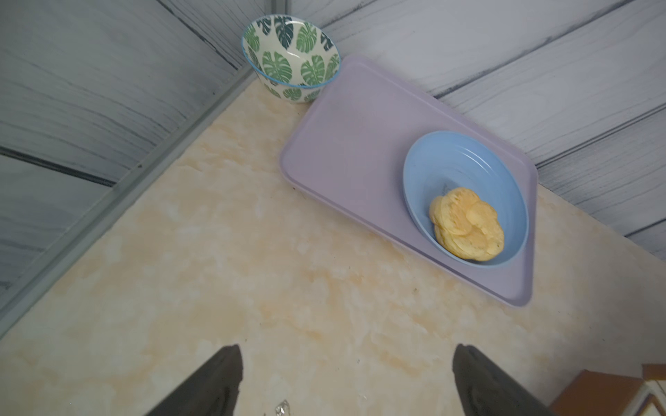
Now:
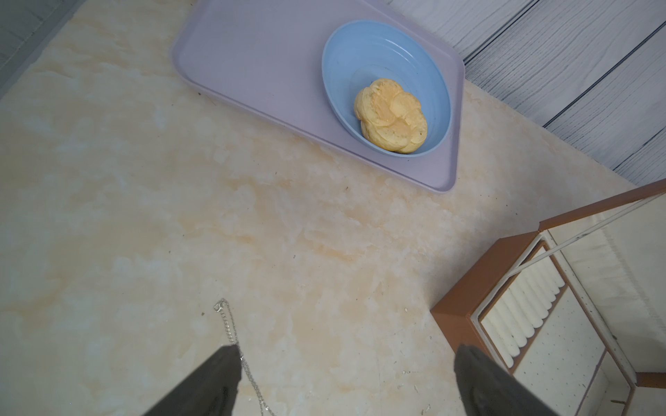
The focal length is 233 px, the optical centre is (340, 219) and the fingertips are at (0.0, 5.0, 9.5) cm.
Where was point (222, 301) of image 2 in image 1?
[284, 403]
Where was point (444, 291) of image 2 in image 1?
out of view
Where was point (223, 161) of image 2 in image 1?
[304, 251]
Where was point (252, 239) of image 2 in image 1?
[320, 336]
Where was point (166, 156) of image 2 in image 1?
[258, 243]
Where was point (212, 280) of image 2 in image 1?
[278, 377]
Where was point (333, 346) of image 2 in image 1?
out of view
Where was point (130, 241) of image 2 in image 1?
[216, 324]
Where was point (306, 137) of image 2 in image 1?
[380, 235]
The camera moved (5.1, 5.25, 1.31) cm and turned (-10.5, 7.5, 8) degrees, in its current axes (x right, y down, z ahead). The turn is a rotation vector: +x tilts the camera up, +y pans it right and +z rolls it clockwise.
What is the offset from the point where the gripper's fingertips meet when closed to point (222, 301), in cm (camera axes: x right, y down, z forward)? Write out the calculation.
Same point in image 1: (284, 403)
Lens distortion: small
With the camera's turn undone = (284, 403) rotated by (10.5, -7.5, -8) degrees = (281, 353)
Disparity in x = 281 - 222 = 59 px
Pixels from centre = 281 - 340 = -59 px
Depth = (focal length · move right - pixels from centre · move ahead) / disparity = (233 · 5.1 - (-59) · 1.31) / 59 = (1188.3 - (-77.29)) / 59 = 1265.59 / 59 = 21.5 cm
Right of the camera ≈ -10.9 cm
Down from the camera ≈ 7.1 cm
From the fingertips = (right, down, depth) - fingertips = (-10.9, 7.1, 21.5) - (0.0, 5.0, 9.5) = (-10.9, 2.1, 12.0) cm
If I closed now, would that point be between the fingertips? no
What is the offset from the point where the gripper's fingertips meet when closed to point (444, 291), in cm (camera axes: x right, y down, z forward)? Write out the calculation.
Same point in image 1: out of view, so can't triangulate
Depth ≈ 30.5 cm
Right of the camera ≈ 13.5 cm
Down from the camera ≈ 8.7 cm
From the fingertips = (right, down, depth) - fingertips = (13.5, 8.7, 30.5) - (0.0, 5.0, 9.5) = (13.5, 3.7, 21.0) cm
If I closed now, would that point be between the fingertips? no
